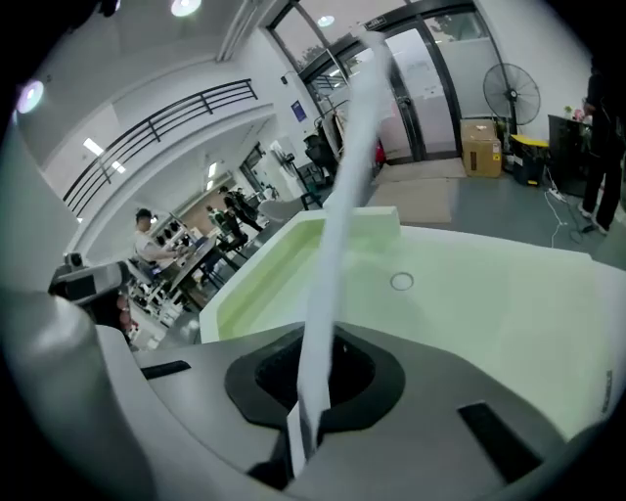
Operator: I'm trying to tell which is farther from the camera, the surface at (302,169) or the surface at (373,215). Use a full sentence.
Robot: Of the surface at (302,169) and the surface at (373,215), the more distant from the viewpoint is the surface at (302,169).
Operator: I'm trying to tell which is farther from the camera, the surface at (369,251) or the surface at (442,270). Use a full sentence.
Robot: Of the surface at (369,251) and the surface at (442,270), the more distant from the viewpoint is the surface at (369,251).
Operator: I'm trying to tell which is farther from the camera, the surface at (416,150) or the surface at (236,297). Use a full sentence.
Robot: Of the surface at (416,150) and the surface at (236,297), the more distant from the viewpoint is the surface at (416,150).
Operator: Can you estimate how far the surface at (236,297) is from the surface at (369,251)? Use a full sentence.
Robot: Between the surface at (369,251) and the surface at (236,297), the distance is 0.243 m.
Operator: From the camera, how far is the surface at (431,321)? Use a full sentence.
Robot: The surface at (431,321) appears at a camera distance of 0.119 m.
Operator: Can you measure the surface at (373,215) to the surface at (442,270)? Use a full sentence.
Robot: As the crow flies, the surface at (373,215) to the surface at (442,270) is 0.124 m.
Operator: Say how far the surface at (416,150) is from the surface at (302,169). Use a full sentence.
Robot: The real-world distance between the surface at (416,150) and the surface at (302,169) is approximately 2.658 m.
